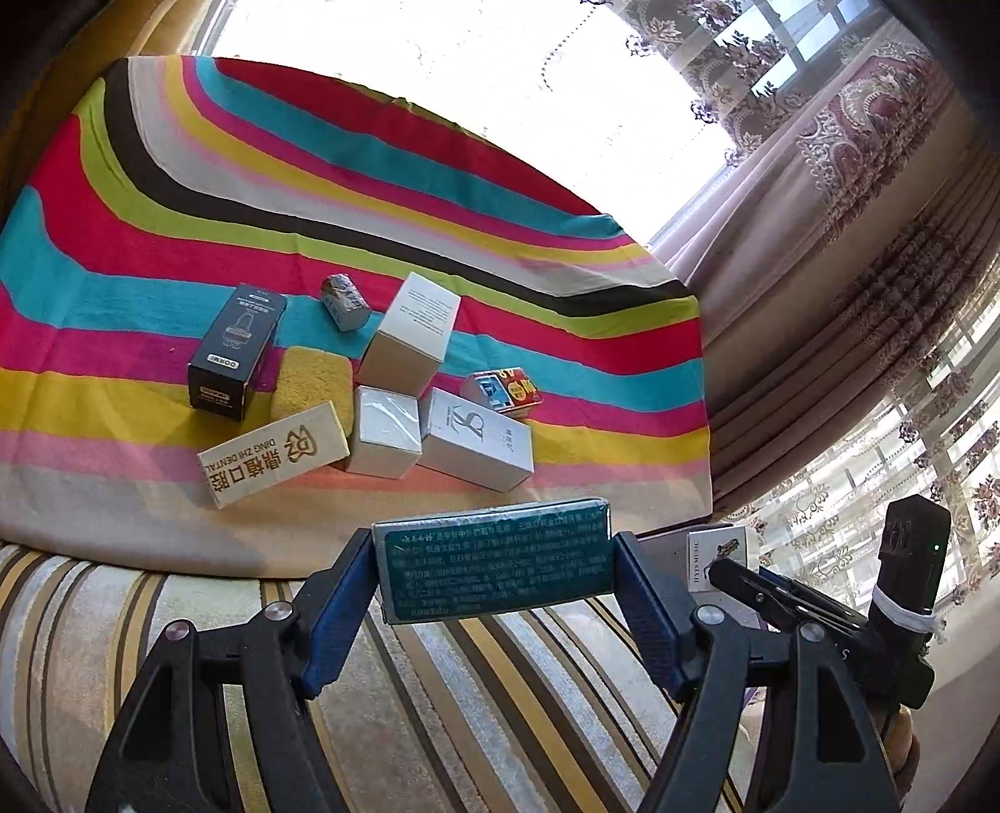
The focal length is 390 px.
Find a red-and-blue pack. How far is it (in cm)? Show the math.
Pixel: (502, 391)
Opposite edges: (470, 374), (540, 402)
Span in pixels = √((540 - 470)² + (402 - 374)²) = 75 px
Physical span ≈ 6.5 cm
Distance from the camera = focal length × physical span / span in pixels = 390 × 6.5 / 75 = 33.8 cm
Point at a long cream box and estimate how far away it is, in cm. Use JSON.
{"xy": [274, 463], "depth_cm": 17.1}
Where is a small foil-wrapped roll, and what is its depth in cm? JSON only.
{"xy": [342, 302], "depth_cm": 27.2}
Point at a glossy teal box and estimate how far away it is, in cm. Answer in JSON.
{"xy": [494, 568], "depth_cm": 10.2}
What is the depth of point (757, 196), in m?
0.444
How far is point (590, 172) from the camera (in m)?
0.617
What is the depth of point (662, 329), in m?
0.555
